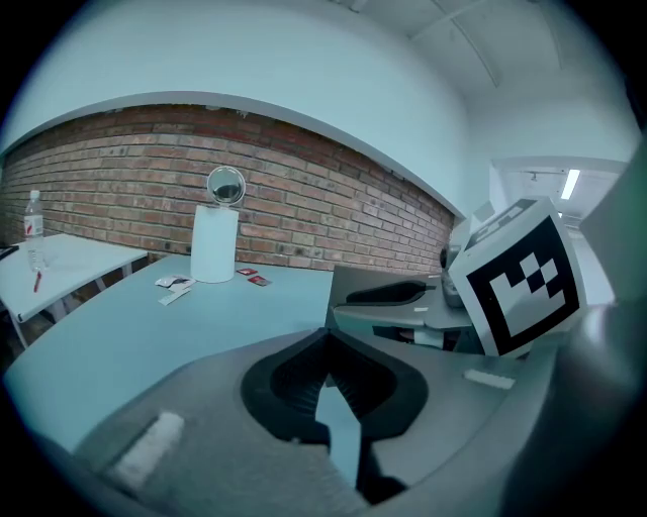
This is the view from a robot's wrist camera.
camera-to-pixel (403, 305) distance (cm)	10.6
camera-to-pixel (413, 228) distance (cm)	99.5
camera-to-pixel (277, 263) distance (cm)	68.3
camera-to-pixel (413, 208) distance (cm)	95.5
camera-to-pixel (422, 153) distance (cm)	73.0
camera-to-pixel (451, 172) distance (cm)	88.4
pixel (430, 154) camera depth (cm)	75.9
